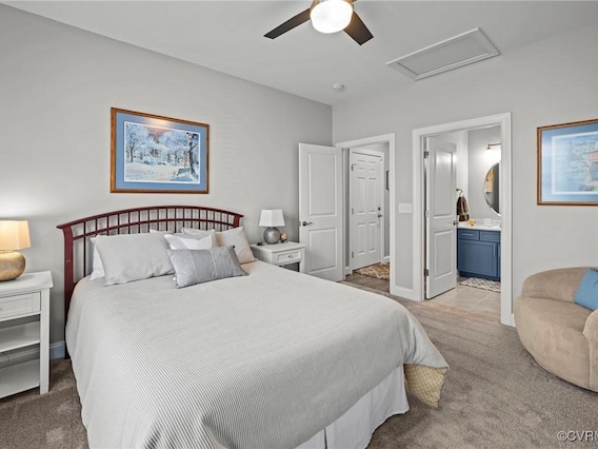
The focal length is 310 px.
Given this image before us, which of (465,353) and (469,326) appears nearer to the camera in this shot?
(465,353)

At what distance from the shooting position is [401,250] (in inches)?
166

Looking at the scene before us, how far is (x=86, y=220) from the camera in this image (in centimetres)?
264

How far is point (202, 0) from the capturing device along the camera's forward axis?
231cm

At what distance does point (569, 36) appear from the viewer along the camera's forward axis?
9.58 ft

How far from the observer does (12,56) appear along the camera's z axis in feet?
7.60

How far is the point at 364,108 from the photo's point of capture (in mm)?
4496

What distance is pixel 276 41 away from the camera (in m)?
2.92

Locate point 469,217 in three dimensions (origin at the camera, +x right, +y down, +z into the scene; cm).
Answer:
(305, -12, 573)

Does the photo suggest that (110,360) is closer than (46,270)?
Yes

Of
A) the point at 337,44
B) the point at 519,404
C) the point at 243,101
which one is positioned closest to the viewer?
the point at 519,404

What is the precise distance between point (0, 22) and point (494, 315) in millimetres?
5280

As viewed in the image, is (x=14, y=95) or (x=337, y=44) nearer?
(x=14, y=95)

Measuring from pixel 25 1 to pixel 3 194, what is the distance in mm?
1463

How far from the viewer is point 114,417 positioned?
1.12 meters

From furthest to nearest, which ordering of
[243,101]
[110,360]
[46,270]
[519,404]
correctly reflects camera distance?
[243,101] → [46,270] → [519,404] → [110,360]

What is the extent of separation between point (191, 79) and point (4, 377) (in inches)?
119

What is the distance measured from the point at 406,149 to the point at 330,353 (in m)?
3.34

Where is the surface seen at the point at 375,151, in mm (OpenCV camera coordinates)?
(1450, -1403, 6023)

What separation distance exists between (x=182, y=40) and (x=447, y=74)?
9.59 ft

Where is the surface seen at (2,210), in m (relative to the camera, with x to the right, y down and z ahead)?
(-2.27, -0.11, 2.29)

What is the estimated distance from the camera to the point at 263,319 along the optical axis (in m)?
1.66

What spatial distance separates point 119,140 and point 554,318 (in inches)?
151
